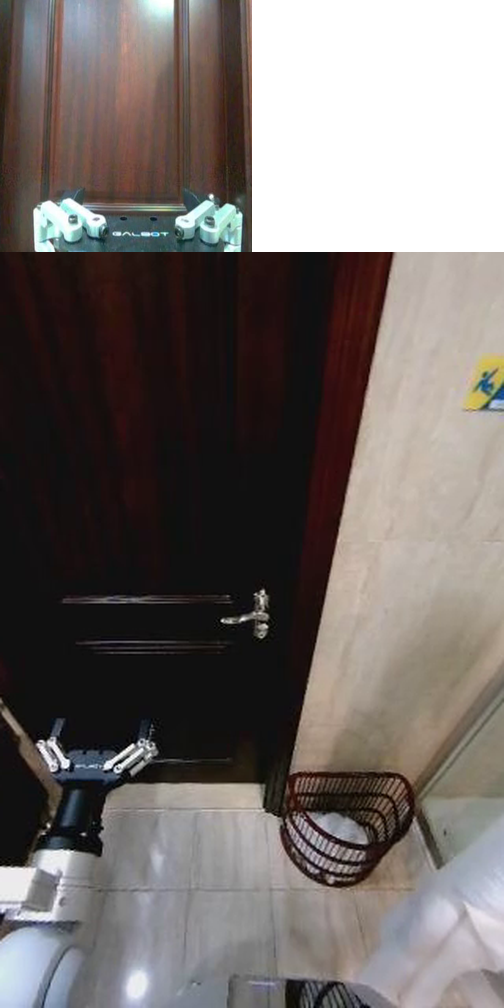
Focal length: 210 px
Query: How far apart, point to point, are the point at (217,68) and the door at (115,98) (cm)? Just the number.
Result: 32.4
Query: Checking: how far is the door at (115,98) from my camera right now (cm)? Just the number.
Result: 62.2
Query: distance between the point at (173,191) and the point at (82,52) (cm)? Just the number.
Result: 41.9
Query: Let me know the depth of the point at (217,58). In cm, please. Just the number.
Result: 63.5
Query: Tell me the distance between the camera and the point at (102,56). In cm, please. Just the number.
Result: 63.4
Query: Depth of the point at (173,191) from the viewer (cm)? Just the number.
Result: 60.1
